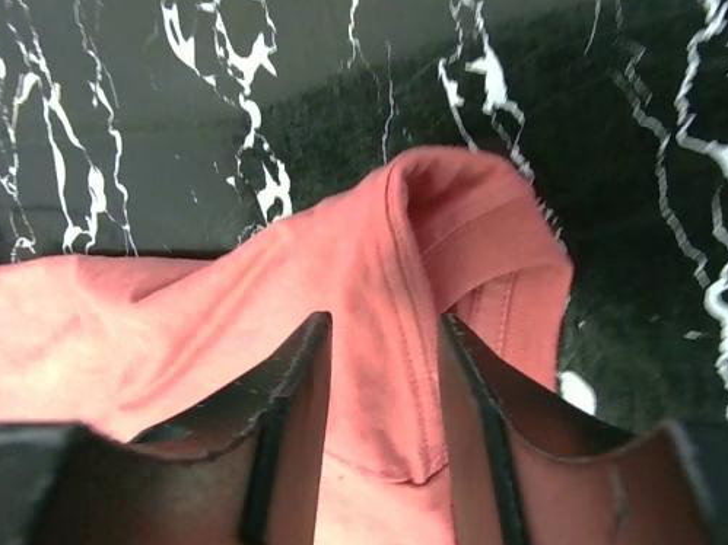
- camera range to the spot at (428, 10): 17 centimetres.
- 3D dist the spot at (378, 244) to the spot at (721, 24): 10 centimetres.
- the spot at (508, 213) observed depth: 15 centimetres.
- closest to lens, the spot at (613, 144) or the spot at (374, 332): The spot at (613, 144).
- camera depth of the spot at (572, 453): 4 centimetres.
